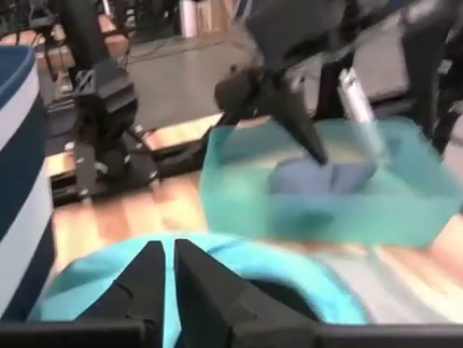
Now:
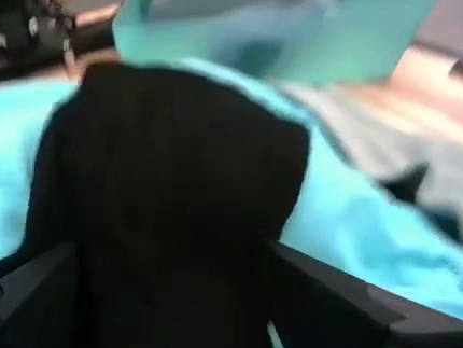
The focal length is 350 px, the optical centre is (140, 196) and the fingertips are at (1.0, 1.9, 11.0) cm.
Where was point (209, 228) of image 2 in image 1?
out of view
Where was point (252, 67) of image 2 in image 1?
[307, 227]
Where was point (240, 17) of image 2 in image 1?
[299, 197]
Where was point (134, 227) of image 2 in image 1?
out of view
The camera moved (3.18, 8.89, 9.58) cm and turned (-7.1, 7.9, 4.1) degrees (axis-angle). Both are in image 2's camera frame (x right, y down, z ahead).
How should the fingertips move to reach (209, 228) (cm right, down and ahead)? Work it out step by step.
Same point in image 1: out of view, so can't triangulate
Depth by eye: about 11.0 cm
Right of the camera = (x - centre x) * depth / focal length = (209 - 140) * 11.0 / 350 = 2.2 cm
Down from the camera = (y - centre y) * depth / focal length = (228 - 196) * 11.0 / 350 = 1.0 cm
From the fingertips = (right, down, depth) - fingertips = (2.2, 1.0, 11.0) - (1.0, 1.9, 11.0) = (1.2, -0.9, 0.0) cm
Between the fingers? yes
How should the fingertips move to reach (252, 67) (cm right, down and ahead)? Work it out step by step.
Same point in image 1: (307, 227)
Lens distortion: small
Corrected for the turn = (307, 227) rotated by (7.1, -7.9, -4.1) degrees = (251, 173)
Disparity in y = 173 - 67 = 106 px
Pixels from centre = 173 - 196 = -23 px
Depth = (focal length * move down - pixels from centre * move ahead) / disparity = (350 * 8.89 - (-23) * 9.58) / 106 = (3111.5 - (-220.34)) / 106 = 3331.84 / 106 = 31.4 cm
Right of the camera: about 10.2 cm
Down from the camera: about -11.7 cm
From the fingertips = (right, down, depth) - fingertips = (10.2, -11.7, 31.4) - (1.0, 1.9, 11.0) = (9.2, -13.6, 20.4) cm
Between the fingers? no
